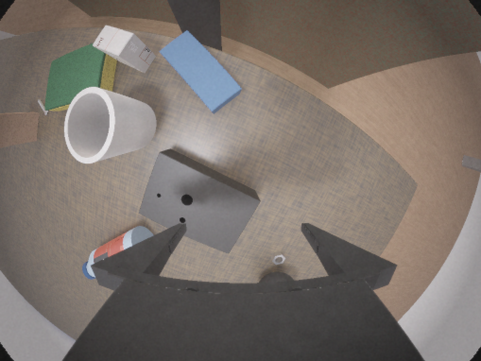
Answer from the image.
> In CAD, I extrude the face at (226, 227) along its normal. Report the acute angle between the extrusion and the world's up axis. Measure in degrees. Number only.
0
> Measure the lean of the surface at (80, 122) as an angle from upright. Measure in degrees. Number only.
0
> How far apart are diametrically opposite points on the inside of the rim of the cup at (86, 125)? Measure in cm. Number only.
4.8
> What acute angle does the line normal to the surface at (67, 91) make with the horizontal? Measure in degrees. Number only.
90
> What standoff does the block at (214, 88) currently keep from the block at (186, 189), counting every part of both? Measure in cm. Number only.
5.2
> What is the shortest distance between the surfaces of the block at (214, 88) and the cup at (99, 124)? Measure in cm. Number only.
4.6
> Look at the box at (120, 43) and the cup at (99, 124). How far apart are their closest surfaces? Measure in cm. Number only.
3.2
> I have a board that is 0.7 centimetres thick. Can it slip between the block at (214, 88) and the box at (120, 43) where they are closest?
Yep
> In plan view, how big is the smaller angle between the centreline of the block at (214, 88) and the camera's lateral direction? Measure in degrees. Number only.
51
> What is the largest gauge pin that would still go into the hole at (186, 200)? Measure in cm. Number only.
1.1
